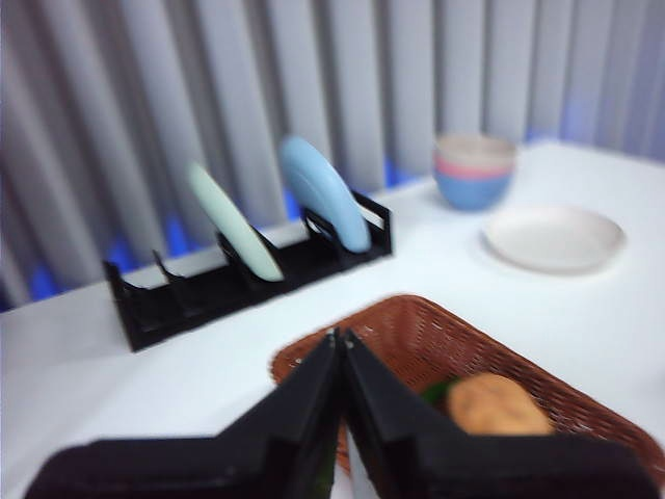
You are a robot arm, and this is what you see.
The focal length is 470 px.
Operator: I'd like the distance from the camera to the surface at x=341, y=203.
(A) 22 centimeters (B) 63 centimeters (C) 38 centimeters
Robot: (B) 63 centimeters
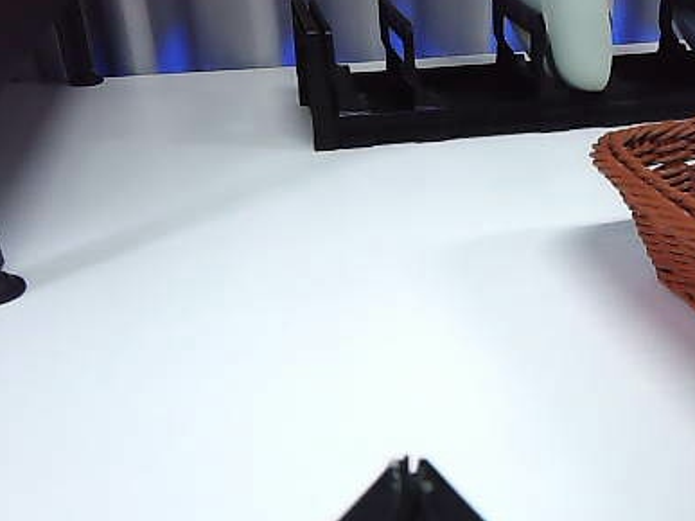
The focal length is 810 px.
Operator: I'd like the distance from the camera to the surface at x=607, y=302.
(A) 4 centimeters (B) 38 centimeters (C) 8 centimeters (D) 18 centimeters
Robot: (B) 38 centimeters
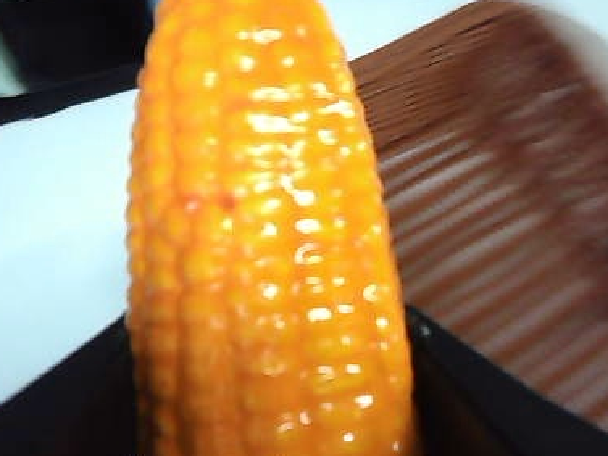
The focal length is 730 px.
Operator: I'd like the distance from the camera to the surface at x=33, y=129.
(A) 176 centimeters (B) 116 centimeters (C) 77 centimeters (D) 51 centimeters
Robot: (D) 51 centimeters
